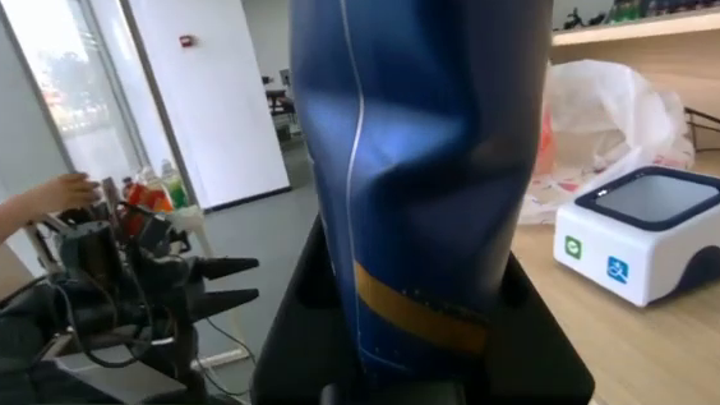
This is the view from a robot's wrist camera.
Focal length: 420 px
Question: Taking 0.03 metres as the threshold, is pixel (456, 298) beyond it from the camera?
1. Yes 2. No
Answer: 1. Yes

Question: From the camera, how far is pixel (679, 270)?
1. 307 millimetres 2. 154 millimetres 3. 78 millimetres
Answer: 1. 307 millimetres

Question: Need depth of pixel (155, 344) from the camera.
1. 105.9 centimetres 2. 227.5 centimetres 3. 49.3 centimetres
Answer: 3. 49.3 centimetres

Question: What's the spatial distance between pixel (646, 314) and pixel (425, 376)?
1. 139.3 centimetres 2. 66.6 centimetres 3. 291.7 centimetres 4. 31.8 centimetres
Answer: 4. 31.8 centimetres

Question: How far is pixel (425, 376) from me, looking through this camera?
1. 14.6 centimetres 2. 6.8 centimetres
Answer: 2. 6.8 centimetres

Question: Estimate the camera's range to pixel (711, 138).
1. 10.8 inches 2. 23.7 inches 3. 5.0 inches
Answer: 2. 23.7 inches

